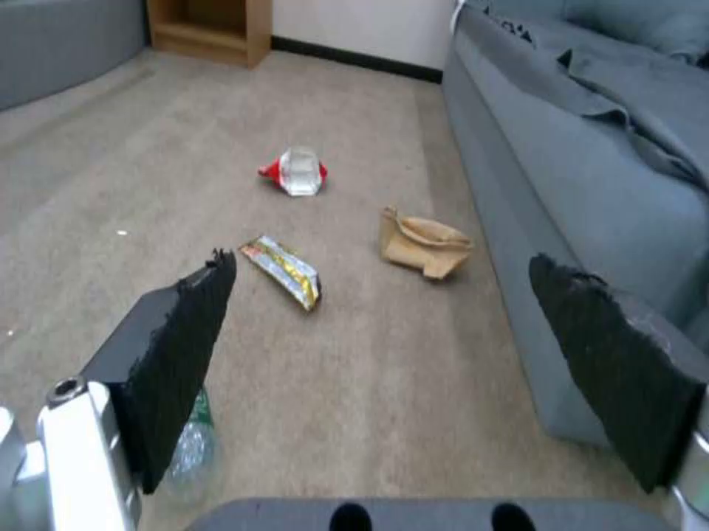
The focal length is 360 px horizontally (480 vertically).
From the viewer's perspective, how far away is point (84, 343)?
49.4 centimetres

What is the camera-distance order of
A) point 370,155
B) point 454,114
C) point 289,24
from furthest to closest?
point 289,24 → point 454,114 → point 370,155

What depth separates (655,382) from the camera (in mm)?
78

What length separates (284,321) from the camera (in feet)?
1.883

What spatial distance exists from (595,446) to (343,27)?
158.1 centimetres

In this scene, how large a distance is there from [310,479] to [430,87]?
152.1 centimetres

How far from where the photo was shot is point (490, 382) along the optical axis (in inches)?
21.68

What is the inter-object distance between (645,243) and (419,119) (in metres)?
1.059

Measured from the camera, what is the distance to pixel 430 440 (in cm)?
47.1

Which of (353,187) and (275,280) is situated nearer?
(275,280)

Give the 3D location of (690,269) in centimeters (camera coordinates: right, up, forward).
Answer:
(29.0, -0.1, 31.1)

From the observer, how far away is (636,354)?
8.3 cm

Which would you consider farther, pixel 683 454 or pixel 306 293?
pixel 306 293

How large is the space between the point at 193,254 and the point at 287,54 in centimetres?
126.1

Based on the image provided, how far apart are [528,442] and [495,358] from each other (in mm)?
118

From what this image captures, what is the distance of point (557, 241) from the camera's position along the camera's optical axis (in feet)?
1.665

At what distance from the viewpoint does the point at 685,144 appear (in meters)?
0.357

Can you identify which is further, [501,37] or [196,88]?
[196,88]

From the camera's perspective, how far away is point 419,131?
1.247 meters

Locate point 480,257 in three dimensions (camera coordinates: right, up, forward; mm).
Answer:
(268, 17, 773)

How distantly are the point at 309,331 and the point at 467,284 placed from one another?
0.326 meters

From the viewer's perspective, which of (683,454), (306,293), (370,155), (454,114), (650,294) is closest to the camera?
(683,454)

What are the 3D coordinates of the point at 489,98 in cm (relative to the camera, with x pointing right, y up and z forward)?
(31.9, 30.6, 85.7)
